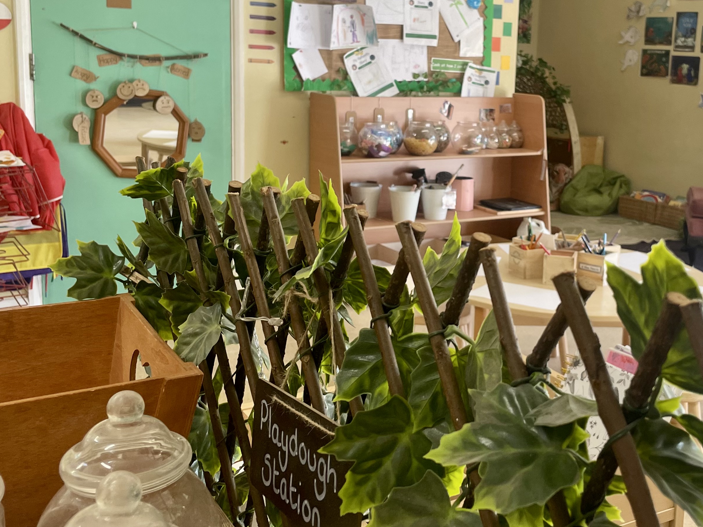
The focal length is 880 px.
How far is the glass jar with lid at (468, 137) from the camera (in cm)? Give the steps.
Edge pixels: (451, 140), (485, 140)
Physical size ≈ 18.2 cm
Size in pixels = 485 - 451 = 34 px
Depth = focal length · physical size / size in pixels = 880 · 18.2 / 34 = 471.1 cm
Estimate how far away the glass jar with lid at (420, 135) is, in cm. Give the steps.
Edge pixels: (421, 120), (421, 155)
Physical size ≈ 18.0 cm
Size in pixels = 155 - 120 = 35 px
Depth = focal length · physical size / size in pixels = 880 · 18.0 / 35 = 452.6 cm
